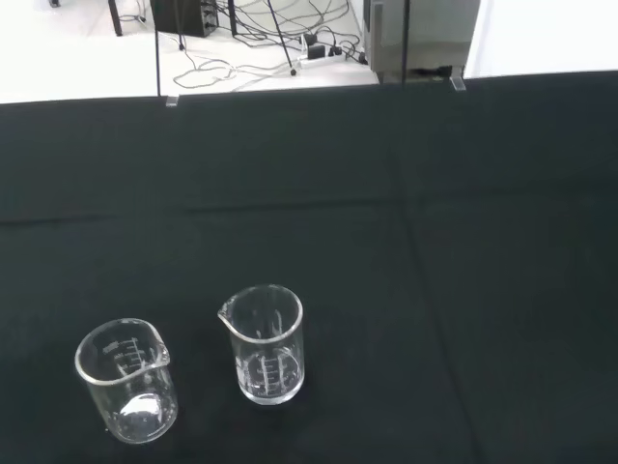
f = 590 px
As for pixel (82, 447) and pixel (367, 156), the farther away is pixel (367, 156).
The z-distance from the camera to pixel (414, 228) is 29.3 inches.
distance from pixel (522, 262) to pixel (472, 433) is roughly 9.5 inches
